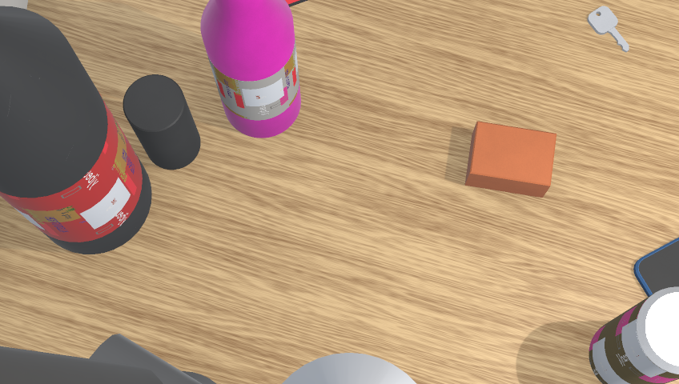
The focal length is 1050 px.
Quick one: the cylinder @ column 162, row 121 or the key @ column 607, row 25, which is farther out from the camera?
key
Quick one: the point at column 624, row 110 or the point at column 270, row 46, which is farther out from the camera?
point at column 624, row 110
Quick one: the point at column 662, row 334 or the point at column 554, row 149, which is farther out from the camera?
point at column 554, row 149
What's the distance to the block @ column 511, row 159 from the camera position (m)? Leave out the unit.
0.759
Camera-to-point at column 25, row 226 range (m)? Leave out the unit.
0.779
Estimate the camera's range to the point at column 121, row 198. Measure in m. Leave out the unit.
0.706
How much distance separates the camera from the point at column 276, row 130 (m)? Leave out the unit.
0.789
